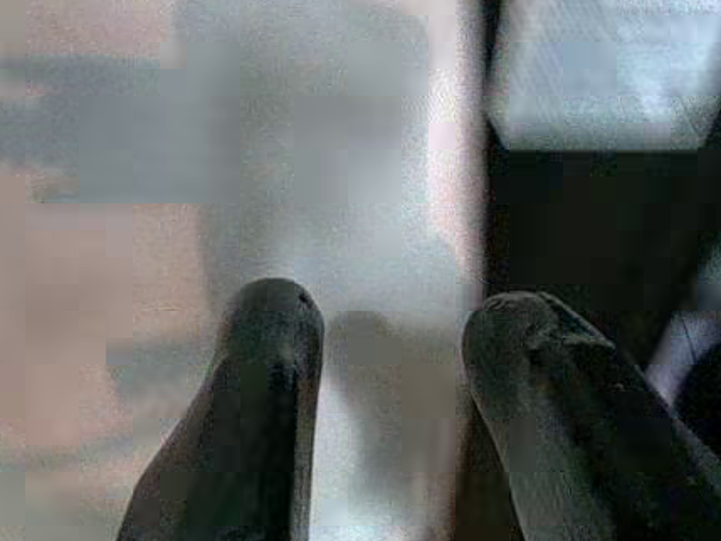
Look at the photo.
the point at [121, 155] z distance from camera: 12 cm.
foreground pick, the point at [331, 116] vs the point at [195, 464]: The point at [195, 464].
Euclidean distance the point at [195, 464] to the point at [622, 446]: 4 cm.
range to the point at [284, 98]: 12 cm.
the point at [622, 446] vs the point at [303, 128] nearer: The point at [622, 446].
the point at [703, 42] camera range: 18 cm.
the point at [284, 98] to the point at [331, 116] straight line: 1 cm.
